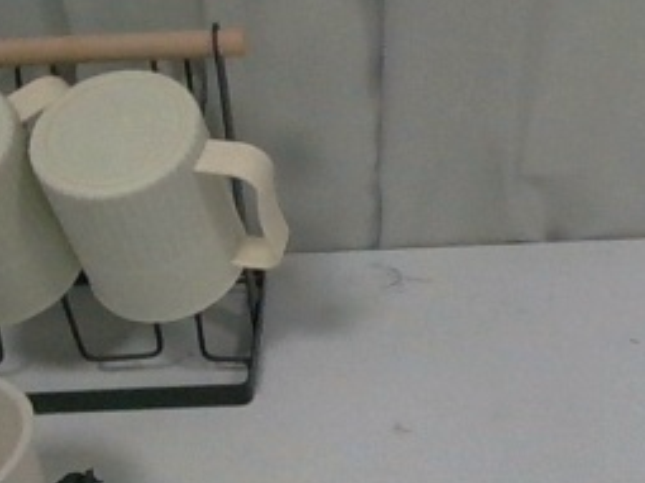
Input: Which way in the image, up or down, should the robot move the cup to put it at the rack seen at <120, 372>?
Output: down
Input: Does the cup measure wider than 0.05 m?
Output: Yes
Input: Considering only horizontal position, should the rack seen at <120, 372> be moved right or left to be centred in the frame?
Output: right
